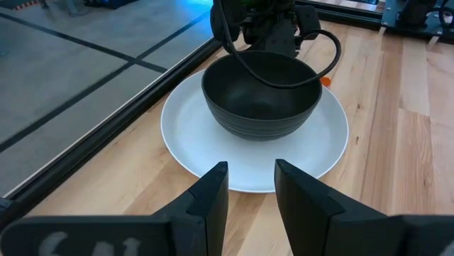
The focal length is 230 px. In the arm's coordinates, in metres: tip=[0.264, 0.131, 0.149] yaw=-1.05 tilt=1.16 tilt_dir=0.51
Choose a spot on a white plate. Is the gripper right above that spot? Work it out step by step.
White plate: pixel (201, 144)
Where the gripper would land: below the picture
Gap right in the picture ≈ -0.047 m
Gap up in the picture ≈ 0.145 m
Picture right, in the arm's axes = (cos(yaw), sin(yaw)) = (cos(-1.05), sin(-1.05)) = (0.498, -0.867)
Picture up, in the arm's axes = (-sin(yaw), cos(yaw)) = (0.867, 0.498)
Move = gap right × picture right + gap up × picture up = -0.047 × (0.498, -0.867) + 0.145 × (0.867, 0.498) = (0.102, 0.113) m
Goal = tip + move = (0.264, 0.131) + (0.102, 0.113) = (0.366, 0.244) m
Distance to move = √(0.102² + 0.113²) = 0.152 m
Lined up (within 0.02 m)? 0.152 ≥ 0.02, so no
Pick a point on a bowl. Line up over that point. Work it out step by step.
Bowl: pixel (260, 111)
Where the gripper would land: below the picture
Gap right in the picture ≈ 0.036 m
Gap up in the picture ≈ 0.196 m
Picture right, in the arm's axes = (cos(yaw), sin(yaw)) = (cos(-1.05), sin(-1.05)) = (0.498, -0.867)
Picture up, in the arm's axes = (-sin(yaw), cos(yaw)) = (0.867, 0.498)
Move = gap right × picture right + gap up × picture up = 0.036 × (0.498, -0.867) + 0.196 × (0.867, 0.498) = (0.188, 0.066) m
Goal = tip + move = (0.264, 0.131) + (0.188, 0.066) = (0.452, 0.197) m
Distance to move = √(0.188² + 0.066²) = 0.199 m
Lined up already (within 0.02 m)? 0.199 ≥ 0.02, so no
